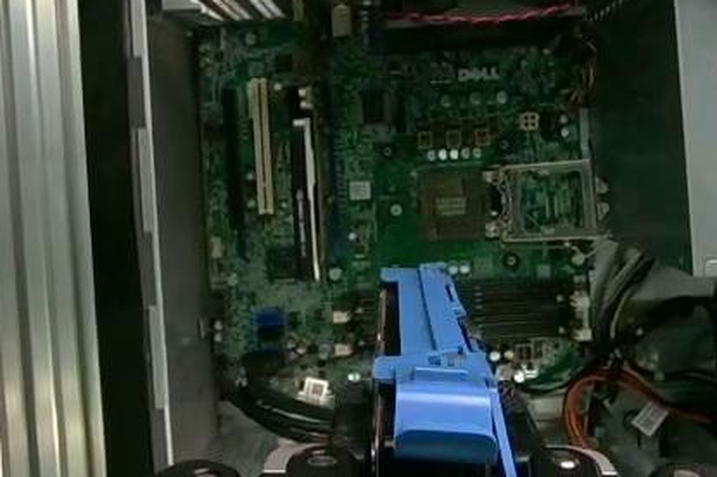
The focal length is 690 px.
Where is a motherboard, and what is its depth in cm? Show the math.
Pixel: (360, 156)
Edge pixels: (208, 212), (591, 181)
Size in pixels = √((591 − 208)² + (212 − 181)²) = 384 px
True size ≈ 24.4 cm
Distance from the camera = focal length × true size ÷ size in pixels = 690 × 24.4 ÷ 384 = 43.8 cm
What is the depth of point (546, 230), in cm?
43.4
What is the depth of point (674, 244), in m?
0.318
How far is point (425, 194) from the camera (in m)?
0.438
